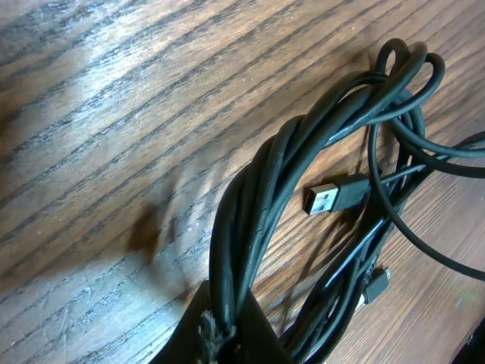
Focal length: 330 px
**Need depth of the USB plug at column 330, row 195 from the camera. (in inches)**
5.6 in

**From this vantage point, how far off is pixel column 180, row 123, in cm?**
9.7 cm

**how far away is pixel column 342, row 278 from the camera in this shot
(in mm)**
169 mm

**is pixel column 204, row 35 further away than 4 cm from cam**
Yes

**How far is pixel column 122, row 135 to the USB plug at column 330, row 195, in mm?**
92 mm

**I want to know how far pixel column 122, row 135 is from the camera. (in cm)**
8.8 cm

